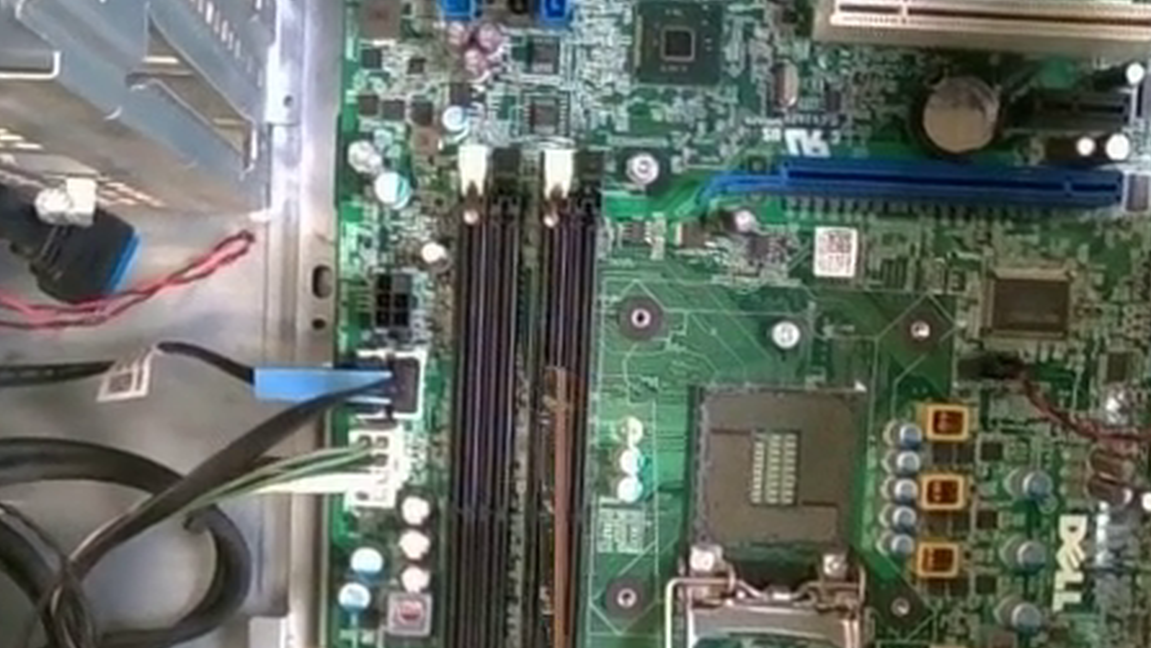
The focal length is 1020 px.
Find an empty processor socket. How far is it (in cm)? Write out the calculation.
Position in the image: (770, 463)
Edge pixels: (695, 471), (855, 471)
Apparent size = 855 - 695 = 160 px
Physical size: about 4.3 cm
Depth = focal length * physical size / apparent size = 1020 * 4.3 / 160 = 27.4 cm
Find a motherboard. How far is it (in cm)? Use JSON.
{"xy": [814, 385], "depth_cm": 27.3}
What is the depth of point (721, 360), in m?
0.272
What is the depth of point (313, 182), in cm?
27.8
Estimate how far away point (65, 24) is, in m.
0.134
